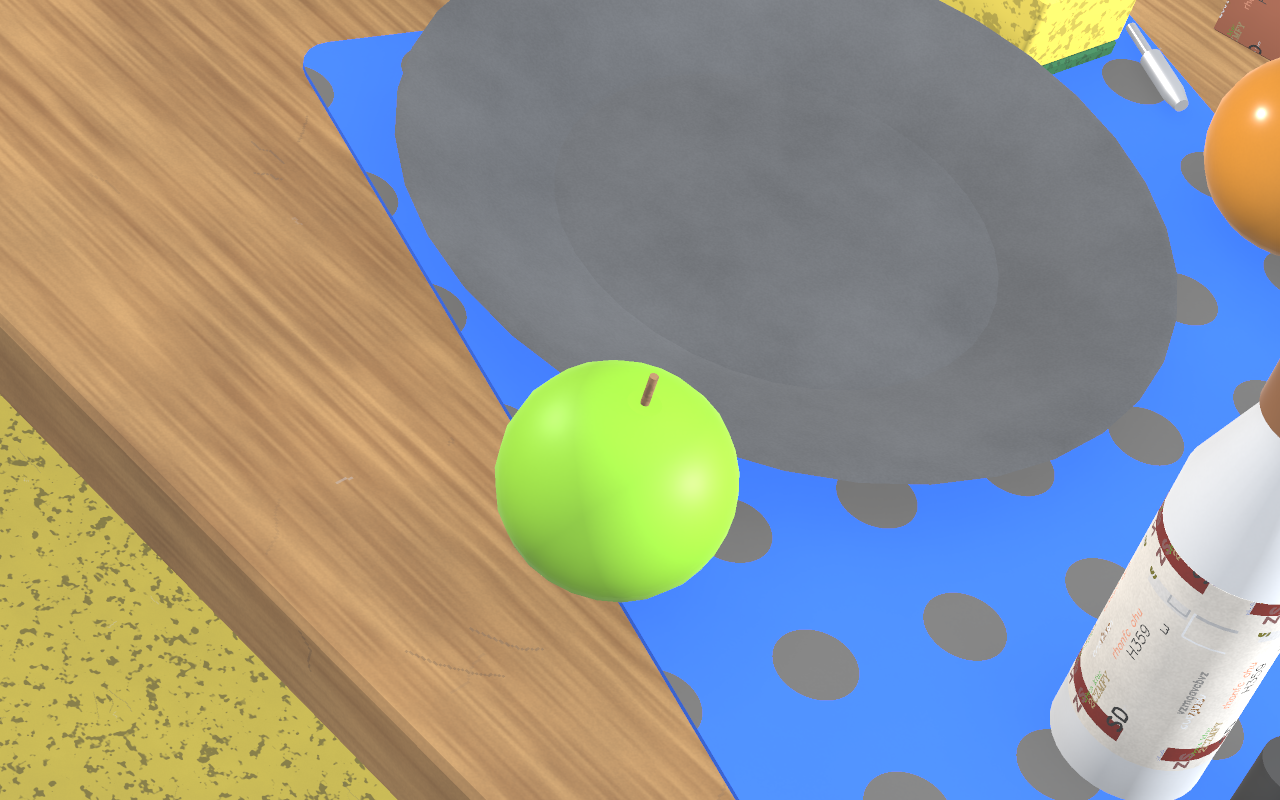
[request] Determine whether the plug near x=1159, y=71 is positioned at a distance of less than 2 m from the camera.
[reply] Yes
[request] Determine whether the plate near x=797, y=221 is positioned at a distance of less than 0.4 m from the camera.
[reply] No
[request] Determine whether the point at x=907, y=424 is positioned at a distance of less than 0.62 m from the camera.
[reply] No
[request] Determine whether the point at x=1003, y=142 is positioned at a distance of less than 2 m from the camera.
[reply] Yes
